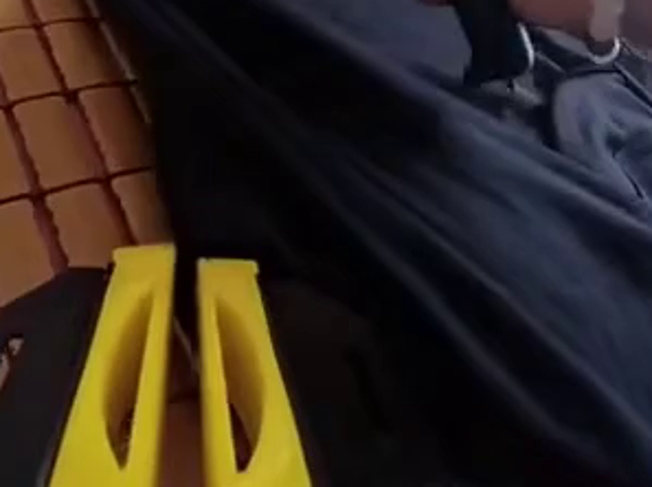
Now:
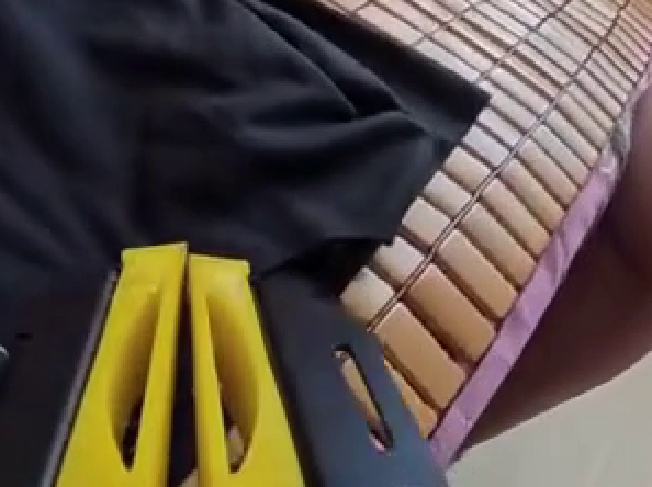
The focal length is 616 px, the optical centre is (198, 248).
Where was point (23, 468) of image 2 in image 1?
on the gripper
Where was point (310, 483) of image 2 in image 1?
on the gripper
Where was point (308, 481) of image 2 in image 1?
on the gripper
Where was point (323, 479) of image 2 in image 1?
on the gripper
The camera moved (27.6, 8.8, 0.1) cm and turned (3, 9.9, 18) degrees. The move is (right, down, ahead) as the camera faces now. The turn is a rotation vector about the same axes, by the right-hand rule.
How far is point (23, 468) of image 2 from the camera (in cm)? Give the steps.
Match in image 1: it moves with the camera, so can't triangulate
Depth ≈ 7.5 cm
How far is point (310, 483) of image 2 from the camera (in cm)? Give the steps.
Match in image 1: it moves with the camera, so can't triangulate
Depth ≈ 7.5 cm
